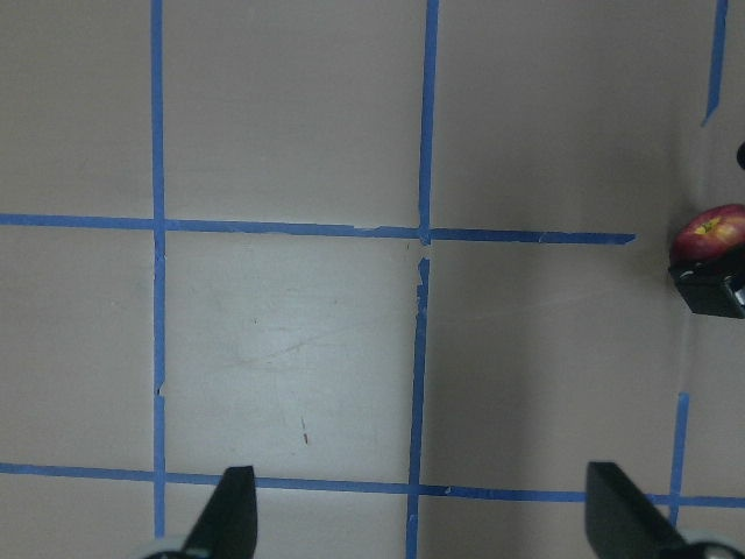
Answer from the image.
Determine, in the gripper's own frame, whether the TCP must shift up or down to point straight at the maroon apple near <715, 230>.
up
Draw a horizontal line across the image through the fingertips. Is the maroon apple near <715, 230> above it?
yes
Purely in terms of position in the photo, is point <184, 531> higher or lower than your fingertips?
lower
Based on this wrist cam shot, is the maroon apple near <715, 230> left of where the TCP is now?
no
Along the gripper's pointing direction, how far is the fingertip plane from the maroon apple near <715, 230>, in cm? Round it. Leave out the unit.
27
